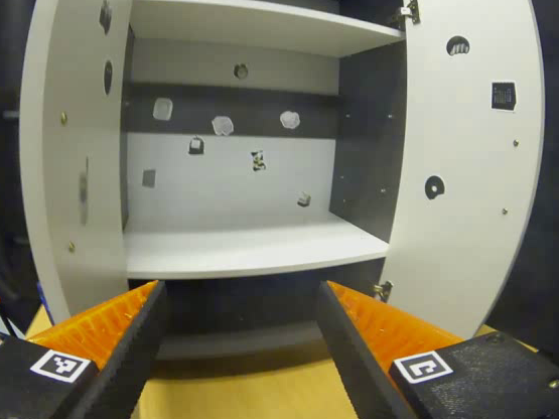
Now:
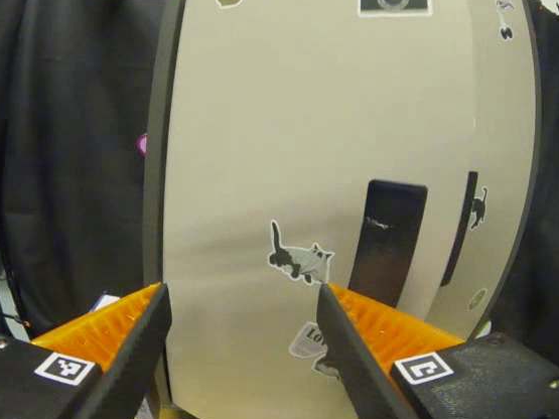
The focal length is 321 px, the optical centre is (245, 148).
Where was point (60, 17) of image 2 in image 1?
[14, 13]
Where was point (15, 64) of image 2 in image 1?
out of view
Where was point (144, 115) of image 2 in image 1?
hidden
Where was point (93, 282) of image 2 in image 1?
hidden
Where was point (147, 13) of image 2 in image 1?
hidden
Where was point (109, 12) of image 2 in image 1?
hidden
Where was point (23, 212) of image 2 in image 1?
out of view
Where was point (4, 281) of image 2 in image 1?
out of view
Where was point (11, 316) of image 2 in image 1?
out of view
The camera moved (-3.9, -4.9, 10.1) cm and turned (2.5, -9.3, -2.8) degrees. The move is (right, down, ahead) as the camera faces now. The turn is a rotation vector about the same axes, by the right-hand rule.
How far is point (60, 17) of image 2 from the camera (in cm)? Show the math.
In image 1: (14, 13)
Lens distortion: too large to triangulate
Estimated depth ≈ 58.7 cm
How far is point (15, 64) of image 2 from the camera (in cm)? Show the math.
In image 1: out of view, so can't triangulate
Estimated depth ≈ 54.3 cm
